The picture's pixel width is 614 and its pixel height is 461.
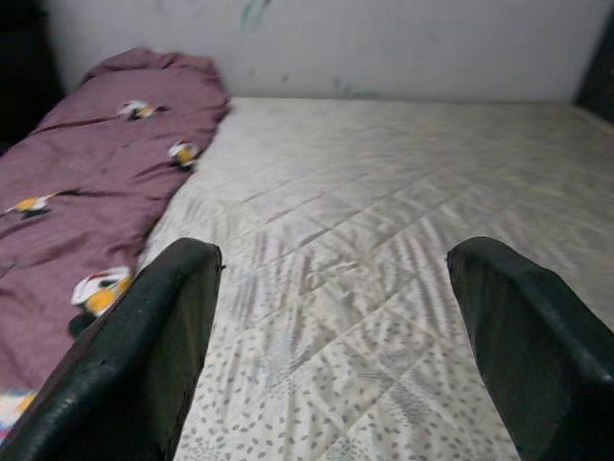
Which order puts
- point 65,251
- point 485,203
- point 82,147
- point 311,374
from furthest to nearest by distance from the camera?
point 82,147 → point 485,203 → point 65,251 → point 311,374

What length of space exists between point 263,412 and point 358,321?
18.5cm

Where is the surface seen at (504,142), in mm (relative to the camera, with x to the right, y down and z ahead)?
(551, -239, 1095)

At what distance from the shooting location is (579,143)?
1100 millimetres

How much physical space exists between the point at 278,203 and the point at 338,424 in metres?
0.473

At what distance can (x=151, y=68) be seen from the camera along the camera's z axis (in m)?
1.252

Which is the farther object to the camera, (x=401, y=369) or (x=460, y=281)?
(x=401, y=369)

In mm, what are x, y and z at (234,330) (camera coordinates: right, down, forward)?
(-102, 144, 549)

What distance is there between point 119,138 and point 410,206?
0.735m

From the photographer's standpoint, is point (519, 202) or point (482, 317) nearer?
point (482, 317)

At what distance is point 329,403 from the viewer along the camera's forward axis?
0.464 metres

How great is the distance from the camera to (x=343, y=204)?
81.7 centimetres

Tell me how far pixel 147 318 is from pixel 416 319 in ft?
1.811

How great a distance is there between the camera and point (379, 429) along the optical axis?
439 millimetres

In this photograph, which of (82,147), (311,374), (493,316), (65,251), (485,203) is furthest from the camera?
(82,147)

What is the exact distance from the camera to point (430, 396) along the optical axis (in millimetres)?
473

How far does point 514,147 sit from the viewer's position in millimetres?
1066

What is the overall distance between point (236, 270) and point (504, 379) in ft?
1.943

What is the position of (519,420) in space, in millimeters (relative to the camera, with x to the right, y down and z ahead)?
(40, 36, 74)

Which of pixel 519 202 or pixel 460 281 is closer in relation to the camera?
pixel 460 281

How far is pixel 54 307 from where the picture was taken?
1.799ft

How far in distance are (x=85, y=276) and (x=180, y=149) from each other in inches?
16.56

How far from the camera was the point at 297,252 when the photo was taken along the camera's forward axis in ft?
2.264
